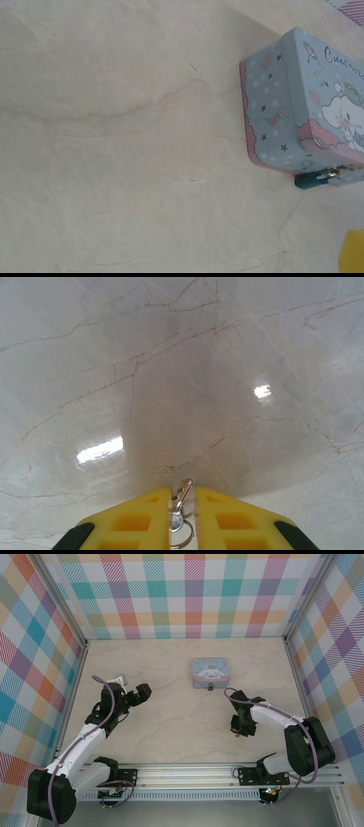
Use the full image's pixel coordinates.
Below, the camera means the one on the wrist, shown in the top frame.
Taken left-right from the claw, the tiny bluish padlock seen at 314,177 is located 171 mm to the right.
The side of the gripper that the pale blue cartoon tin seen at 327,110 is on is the right.
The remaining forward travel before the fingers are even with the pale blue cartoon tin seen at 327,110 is 242 mm.
